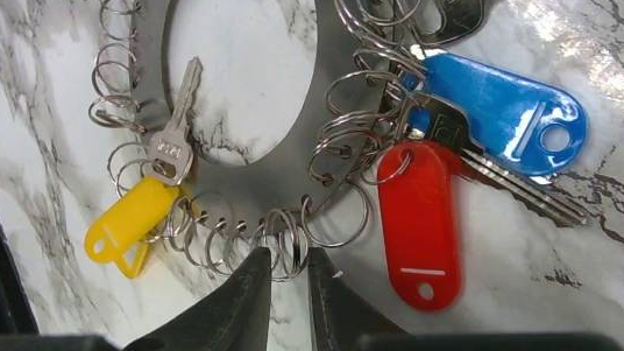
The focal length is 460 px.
1. Copying the photo's arrangement of the yellow-tagged key at (144, 205) and the red-tagged key at (416, 199) onto a shelf, which side would the yellow-tagged key at (144, 205) occupy, left or right?
Left
2. If the two were slid sideways, each keeping its distance from the camera, until they overlapped in the picture, which of the yellow-tagged key at (144, 205) or the red-tagged key at (416, 199) would be partly hidden?
The yellow-tagged key
3. Which sits closer to the frame's left border: the blue-tagged key at (527, 123) or the yellow-tagged key at (144, 205)?
The yellow-tagged key
4. If the photo is rotated 90 degrees clockwise, which ends up farther right: the blue-tagged key at (527, 123) or the yellow-tagged key at (144, 205)?
The blue-tagged key
5. With scissors working down from the picture's top, which of the blue-tagged key at (527, 123) or the red-tagged key at (416, 199) do they reach first?
The blue-tagged key
6. If the blue-tagged key at (527, 123) started tipping sideways toward the red-tagged key at (416, 199), which side of the blue-tagged key at (527, 123), left or right as the camera sees it, would need a brace?
Left
